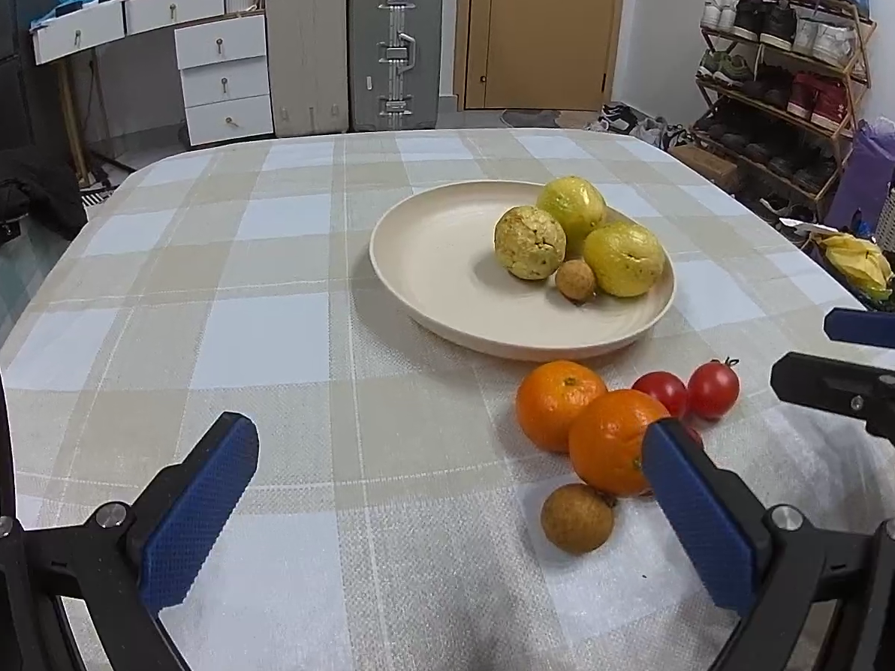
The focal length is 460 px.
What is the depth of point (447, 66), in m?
2.230
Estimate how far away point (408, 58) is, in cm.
162.7
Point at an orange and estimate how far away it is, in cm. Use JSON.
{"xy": [558, 389], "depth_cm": 18.6}
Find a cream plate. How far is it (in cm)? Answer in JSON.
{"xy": [433, 244], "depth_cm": 32.7}
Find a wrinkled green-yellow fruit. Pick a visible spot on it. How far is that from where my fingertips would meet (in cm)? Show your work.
Where the fingertips would meet: at (449, 400), depth ≈ 13.1 cm
Wrinkled green-yellow fruit: at (529, 241), depth ≈ 27.0 cm
Forward = object depth - fingertip depth = 27.0 - 13.1 = 13.9 cm
Right of the fingertips ≈ 4.7 cm
Down from the fingertips ≈ -5.8 cm
Straight-line distance = sqrt(forward^2 + right^2 + down^2) = sqrt(13.9^2 + 4.7^2 + (-5.8)^2) = 15.8 cm
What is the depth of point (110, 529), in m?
0.056
